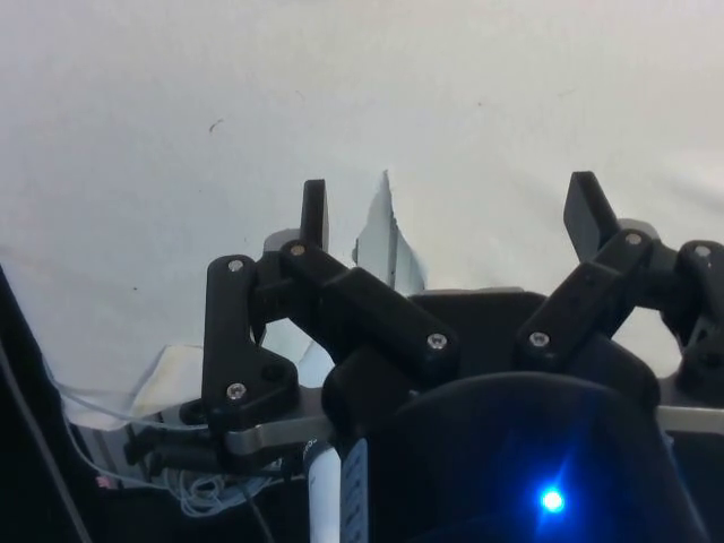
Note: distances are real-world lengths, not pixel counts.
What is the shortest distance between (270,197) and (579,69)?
29.1 cm

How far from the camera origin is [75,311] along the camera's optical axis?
724 millimetres

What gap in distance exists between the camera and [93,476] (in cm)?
94.7

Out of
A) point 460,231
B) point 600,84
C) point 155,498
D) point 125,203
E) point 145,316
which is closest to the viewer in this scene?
point 600,84

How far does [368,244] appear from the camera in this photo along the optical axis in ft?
2.262

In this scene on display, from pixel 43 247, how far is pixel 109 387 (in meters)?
0.217

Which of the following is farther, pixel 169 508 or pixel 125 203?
pixel 169 508

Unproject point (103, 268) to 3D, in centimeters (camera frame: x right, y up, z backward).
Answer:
(-25.9, 1.5, -68.6)

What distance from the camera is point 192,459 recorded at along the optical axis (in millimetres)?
875

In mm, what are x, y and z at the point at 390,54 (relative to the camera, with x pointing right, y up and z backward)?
(21, 184, -554)

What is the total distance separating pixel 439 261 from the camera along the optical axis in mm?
709

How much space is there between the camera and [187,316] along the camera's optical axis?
741mm

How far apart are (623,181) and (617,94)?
0.096 meters

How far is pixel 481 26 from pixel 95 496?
0.804 metres

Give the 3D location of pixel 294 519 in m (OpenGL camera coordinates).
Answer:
(-0.101, -0.341, -1.000)

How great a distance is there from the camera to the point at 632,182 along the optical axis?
65.8 cm

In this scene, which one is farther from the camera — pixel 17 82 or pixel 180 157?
pixel 180 157

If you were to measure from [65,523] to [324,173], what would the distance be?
693 mm

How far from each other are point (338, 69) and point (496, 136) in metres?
0.154

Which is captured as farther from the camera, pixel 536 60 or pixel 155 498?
pixel 155 498

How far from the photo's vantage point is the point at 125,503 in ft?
3.196

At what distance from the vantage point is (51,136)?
0.581 meters

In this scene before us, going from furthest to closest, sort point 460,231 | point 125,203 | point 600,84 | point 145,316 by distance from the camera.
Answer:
point 145,316, point 460,231, point 125,203, point 600,84
